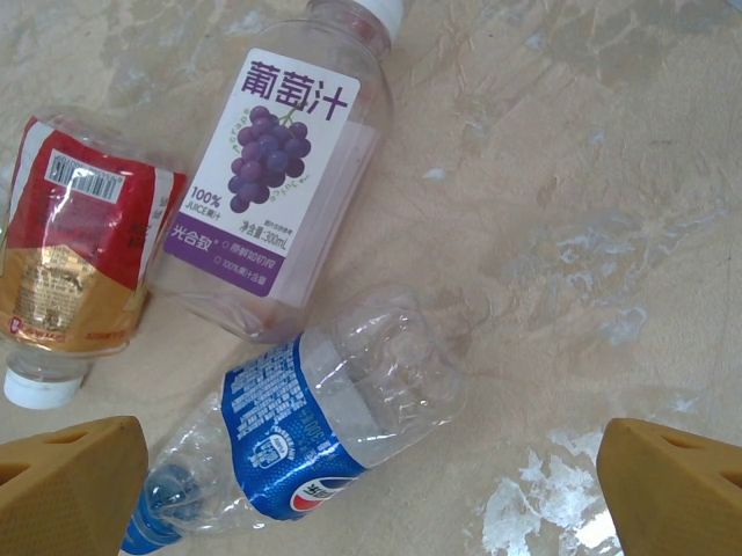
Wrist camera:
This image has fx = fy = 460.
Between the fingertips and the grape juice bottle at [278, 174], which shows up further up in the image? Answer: the grape juice bottle at [278, 174]
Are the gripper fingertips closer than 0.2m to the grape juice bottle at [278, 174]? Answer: yes
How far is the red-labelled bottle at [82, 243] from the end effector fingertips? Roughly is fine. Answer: 0.15m
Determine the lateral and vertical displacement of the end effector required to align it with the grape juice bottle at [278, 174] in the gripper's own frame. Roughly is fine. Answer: 0.04m to the left, then 0.03m up
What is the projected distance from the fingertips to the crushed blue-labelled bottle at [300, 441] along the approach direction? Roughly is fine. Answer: 0.05m
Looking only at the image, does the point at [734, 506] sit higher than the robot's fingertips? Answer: no
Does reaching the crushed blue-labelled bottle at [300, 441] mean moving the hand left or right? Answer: left
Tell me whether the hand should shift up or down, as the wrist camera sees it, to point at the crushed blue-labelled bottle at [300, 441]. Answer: down
